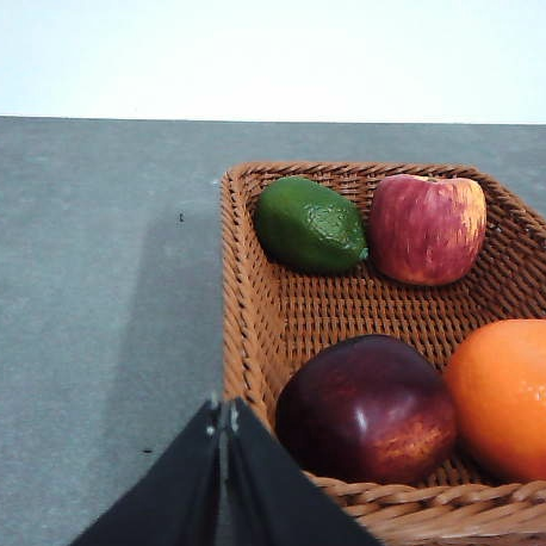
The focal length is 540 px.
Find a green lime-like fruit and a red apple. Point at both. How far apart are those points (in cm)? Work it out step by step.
Green lime-like fruit: pixel (310, 229), depth ≈ 34.6 cm
Red apple: pixel (426, 225), depth ≈ 32.5 cm
Offset across the image ≈ 6.6 cm
Depth offset = 34.6 − 32.5 = 2.1 cm
Distance = √(offset across the image² + depth offset²) = √(6.6² + 2.1²) = 6.9 cm
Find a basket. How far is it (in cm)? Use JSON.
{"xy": [283, 315], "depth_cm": 33.2}
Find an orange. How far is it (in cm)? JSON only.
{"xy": [519, 378], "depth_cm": 21.1}
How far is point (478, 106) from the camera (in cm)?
71.1
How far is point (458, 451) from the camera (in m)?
0.24
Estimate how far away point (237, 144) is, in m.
0.63
